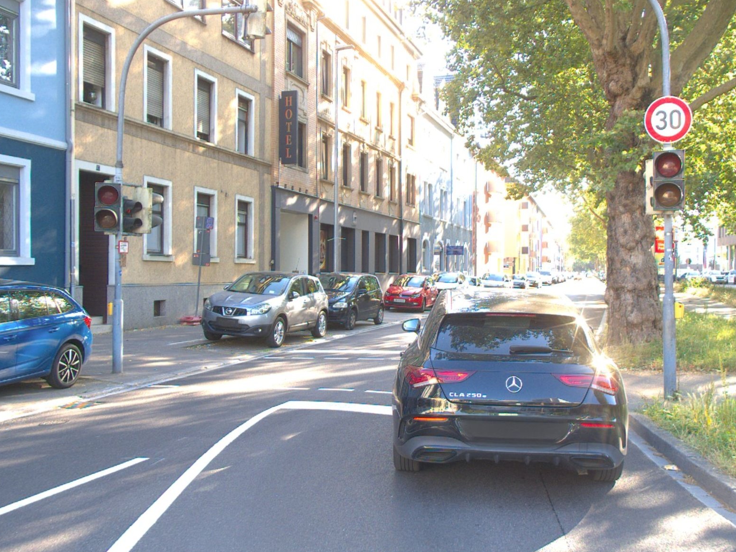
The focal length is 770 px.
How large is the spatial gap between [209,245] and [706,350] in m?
13.6

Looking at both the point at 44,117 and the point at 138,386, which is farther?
the point at 44,117

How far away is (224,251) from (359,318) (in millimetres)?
4958

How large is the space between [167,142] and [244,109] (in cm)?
515

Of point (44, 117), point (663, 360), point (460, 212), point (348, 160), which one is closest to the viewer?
point (663, 360)

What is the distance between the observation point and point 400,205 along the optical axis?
43578 mm

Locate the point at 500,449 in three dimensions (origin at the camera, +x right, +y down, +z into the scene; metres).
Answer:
(0.88, 1.10, 5.09)

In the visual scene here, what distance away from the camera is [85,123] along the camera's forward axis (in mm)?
17958

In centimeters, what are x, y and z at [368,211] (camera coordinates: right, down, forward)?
(2, -301, 3761)

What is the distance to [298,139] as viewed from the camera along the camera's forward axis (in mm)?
30111

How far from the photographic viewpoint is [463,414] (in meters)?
5.11

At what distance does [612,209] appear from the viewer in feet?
49.4

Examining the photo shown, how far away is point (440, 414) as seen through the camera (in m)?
5.17

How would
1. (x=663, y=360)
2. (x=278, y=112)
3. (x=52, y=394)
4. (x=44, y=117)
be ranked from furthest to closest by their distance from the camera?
(x=278, y=112), (x=44, y=117), (x=663, y=360), (x=52, y=394)

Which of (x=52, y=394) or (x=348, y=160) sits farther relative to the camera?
(x=348, y=160)

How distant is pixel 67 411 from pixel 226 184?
50.4 ft

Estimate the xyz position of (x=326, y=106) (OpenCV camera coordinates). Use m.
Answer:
(-1.76, -6.82, 32.44)

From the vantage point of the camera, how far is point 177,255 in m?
21.7

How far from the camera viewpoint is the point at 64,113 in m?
17.3

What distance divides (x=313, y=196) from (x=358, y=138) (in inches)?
269

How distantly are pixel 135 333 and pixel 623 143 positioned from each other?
1195 cm

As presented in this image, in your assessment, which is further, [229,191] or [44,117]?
[229,191]

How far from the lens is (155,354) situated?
1507 centimetres
